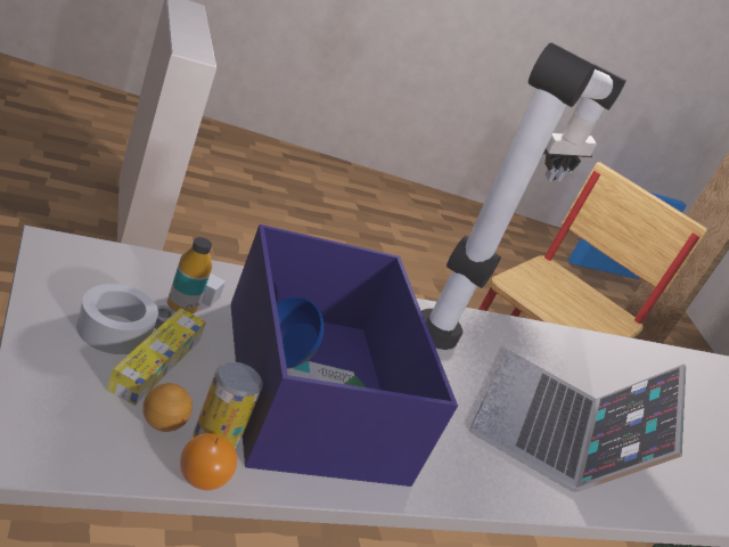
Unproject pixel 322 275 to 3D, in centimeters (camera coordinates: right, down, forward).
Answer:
(-7.3, 0.3, 144.7)

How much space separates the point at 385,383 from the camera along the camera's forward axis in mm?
1391

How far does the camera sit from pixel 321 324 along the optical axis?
4.292 feet

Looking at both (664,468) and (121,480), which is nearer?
(121,480)

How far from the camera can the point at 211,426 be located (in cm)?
112.2

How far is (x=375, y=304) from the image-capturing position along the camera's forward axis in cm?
150.5

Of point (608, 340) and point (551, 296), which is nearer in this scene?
point (608, 340)

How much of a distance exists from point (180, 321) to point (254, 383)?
0.778 ft

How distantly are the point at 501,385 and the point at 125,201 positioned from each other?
1736 millimetres

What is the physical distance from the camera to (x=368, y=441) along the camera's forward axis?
116.7 cm

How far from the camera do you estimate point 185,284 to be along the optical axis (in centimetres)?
135.0

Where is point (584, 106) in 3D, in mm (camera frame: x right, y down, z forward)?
(470, -356, 1747)

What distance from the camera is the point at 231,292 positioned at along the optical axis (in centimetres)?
148.5

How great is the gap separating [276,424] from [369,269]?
0.423 metres

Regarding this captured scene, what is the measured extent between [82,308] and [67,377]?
0.115 m

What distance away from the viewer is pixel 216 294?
142.6 cm

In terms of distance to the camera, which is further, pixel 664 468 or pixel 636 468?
pixel 664 468

